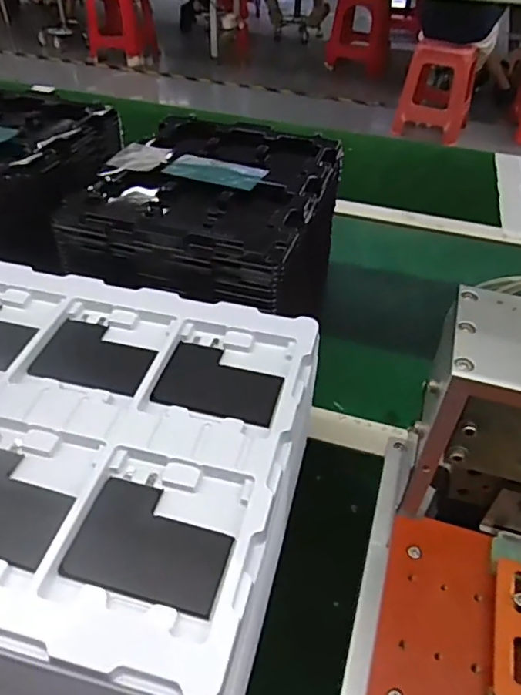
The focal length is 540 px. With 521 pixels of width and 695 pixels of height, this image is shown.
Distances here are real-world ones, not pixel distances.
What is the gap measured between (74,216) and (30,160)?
0.399ft

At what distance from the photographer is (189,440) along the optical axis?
358 mm

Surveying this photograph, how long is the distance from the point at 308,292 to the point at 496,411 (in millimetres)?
420

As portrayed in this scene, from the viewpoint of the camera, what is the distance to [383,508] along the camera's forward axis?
0.417 m

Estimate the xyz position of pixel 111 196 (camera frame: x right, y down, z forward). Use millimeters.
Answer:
(-142, -143, 517)

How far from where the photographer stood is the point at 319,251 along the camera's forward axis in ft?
2.251

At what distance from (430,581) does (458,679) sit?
0.175 ft

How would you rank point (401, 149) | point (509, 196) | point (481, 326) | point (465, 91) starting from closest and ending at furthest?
point (481, 326) < point (509, 196) < point (401, 149) < point (465, 91)

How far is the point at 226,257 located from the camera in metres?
0.461

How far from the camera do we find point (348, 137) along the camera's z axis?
1058 millimetres

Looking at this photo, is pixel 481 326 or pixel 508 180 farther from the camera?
pixel 508 180

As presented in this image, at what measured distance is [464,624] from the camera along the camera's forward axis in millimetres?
316

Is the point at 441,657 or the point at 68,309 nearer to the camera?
the point at 441,657

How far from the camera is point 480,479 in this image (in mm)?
347

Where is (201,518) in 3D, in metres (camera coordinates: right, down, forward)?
(-0.036, 0.103, 0.328)

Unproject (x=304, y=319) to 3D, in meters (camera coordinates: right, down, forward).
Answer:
(0.036, -0.023, 0.441)

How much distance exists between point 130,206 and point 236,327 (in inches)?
6.76

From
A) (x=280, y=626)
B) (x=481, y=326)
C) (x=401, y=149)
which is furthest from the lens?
(x=401, y=149)

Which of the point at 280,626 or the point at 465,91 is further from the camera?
the point at 465,91

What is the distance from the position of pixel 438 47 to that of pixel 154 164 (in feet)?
8.079

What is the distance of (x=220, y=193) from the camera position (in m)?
0.526

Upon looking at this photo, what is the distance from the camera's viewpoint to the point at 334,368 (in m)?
0.629

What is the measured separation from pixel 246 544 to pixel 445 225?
2.188 feet
